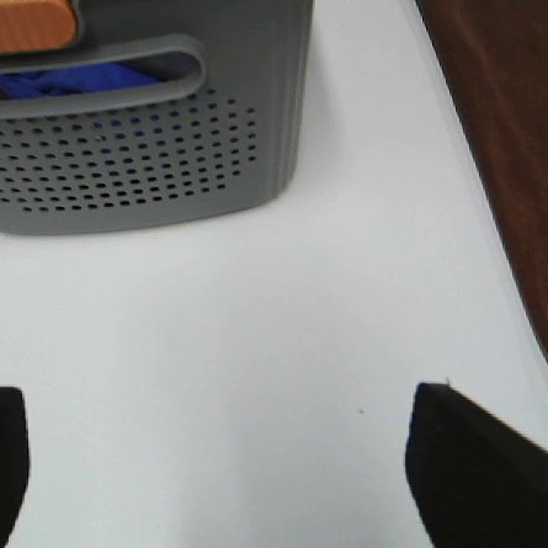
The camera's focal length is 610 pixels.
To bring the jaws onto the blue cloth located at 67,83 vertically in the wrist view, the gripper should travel 5.1cm up.
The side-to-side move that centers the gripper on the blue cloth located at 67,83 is 7.2cm left.
